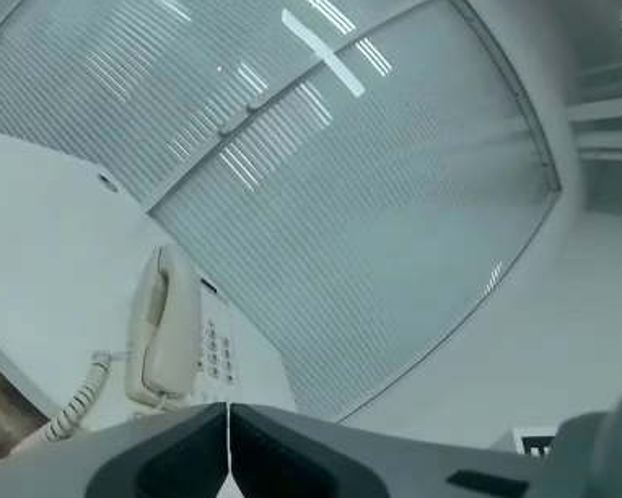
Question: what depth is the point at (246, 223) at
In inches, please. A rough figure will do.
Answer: 29

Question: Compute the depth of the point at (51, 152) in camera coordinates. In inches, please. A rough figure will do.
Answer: 12

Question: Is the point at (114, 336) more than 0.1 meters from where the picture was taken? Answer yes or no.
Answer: Yes

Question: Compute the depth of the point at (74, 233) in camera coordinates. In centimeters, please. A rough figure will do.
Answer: 24

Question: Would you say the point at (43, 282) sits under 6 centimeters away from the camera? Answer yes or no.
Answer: No

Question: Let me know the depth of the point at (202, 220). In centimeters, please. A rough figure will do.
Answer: 70

